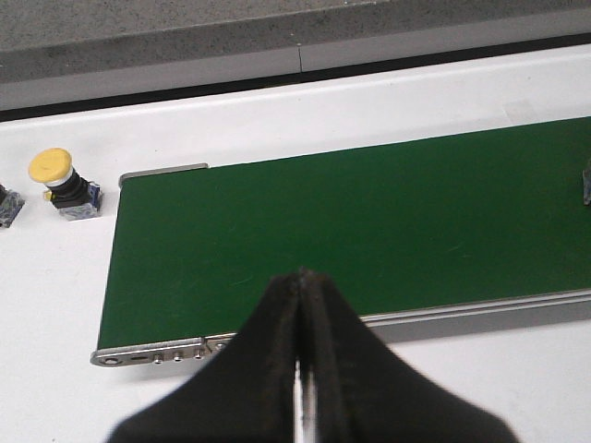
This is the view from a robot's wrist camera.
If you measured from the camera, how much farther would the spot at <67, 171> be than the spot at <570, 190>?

around 6 centimetres

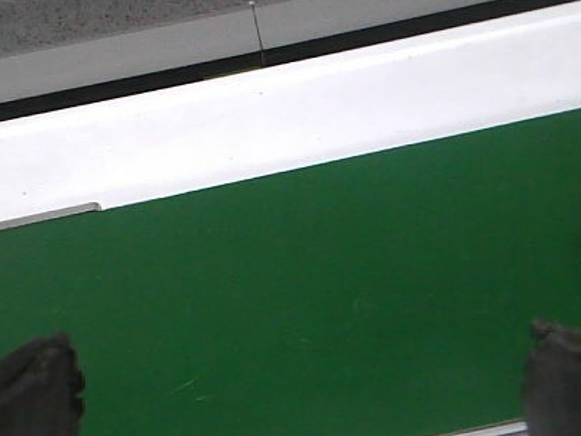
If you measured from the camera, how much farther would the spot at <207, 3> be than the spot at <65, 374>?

around 37 centimetres

